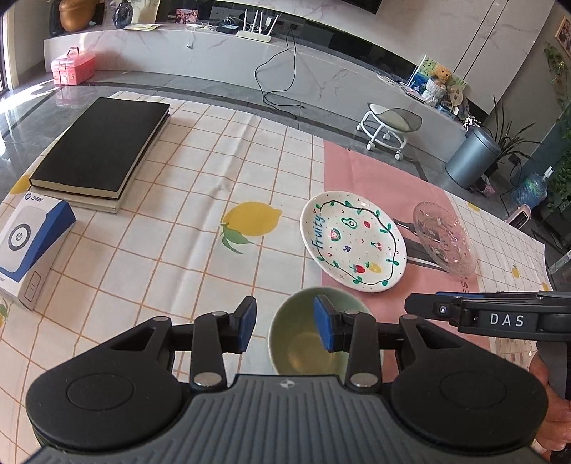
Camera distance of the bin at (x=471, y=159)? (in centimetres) 134.9
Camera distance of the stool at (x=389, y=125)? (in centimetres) 121.5
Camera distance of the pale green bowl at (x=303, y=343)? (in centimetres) 22.5
